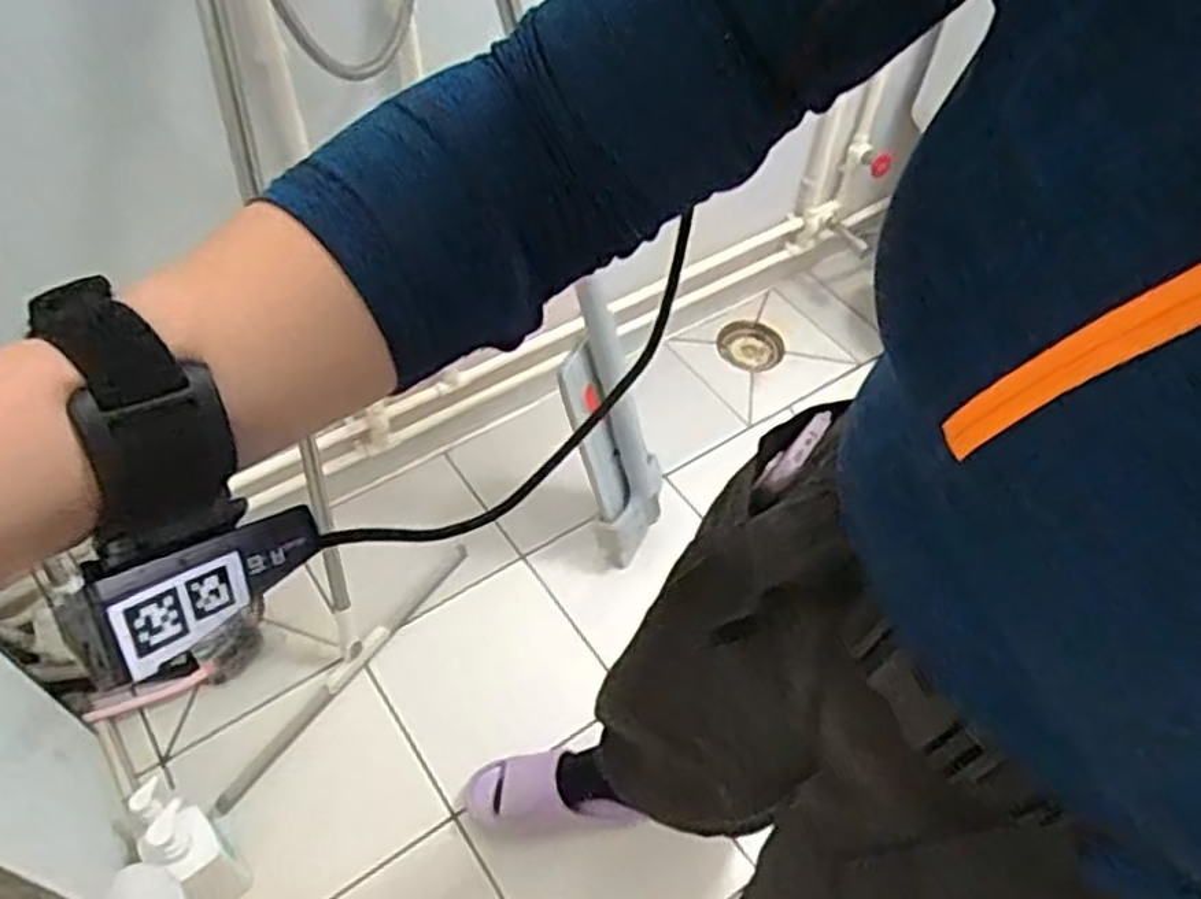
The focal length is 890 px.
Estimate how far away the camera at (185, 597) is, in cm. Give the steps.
Opposite edges: (56, 619), (319, 548)
Physical size ≈ 8.1 cm
Size in the image = √((319 - 56)² + (619 - 548)²) = 272 px
Distance from the camera = focal length · physical size / size in the image = 890 · 8.1 / 272 = 26.5 cm
